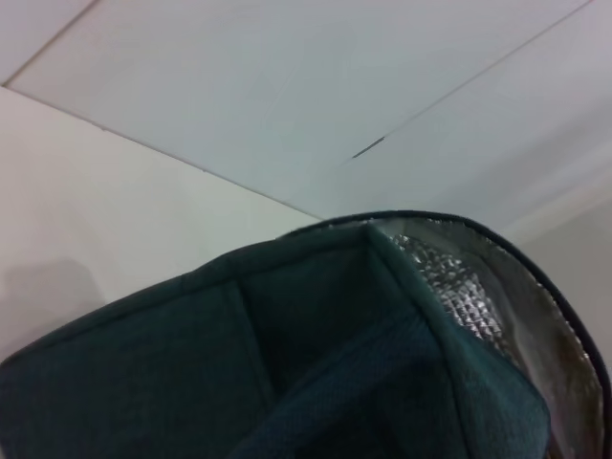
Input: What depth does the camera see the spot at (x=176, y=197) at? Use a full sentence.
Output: Measured from the camera, the spot at (x=176, y=197) is 50.3 centimetres away.
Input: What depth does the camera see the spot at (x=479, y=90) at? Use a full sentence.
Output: Measured from the camera, the spot at (x=479, y=90) is 65.8 centimetres away.
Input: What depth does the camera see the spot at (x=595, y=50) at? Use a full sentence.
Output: Measured from the camera, the spot at (x=595, y=50) is 68.9 centimetres away.
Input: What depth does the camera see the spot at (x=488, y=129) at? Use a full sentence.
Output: Measured from the camera, the spot at (x=488, y=129) is 77.2 centimetres away.
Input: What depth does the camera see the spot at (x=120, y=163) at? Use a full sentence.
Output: Measured from the camera, the spot at (x=120, y=163) is 45.6 centimetres away.
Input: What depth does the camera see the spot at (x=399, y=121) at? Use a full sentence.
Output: Measured from the camera, the spot at (x=399, y=121) is 64.7 centimetres away.
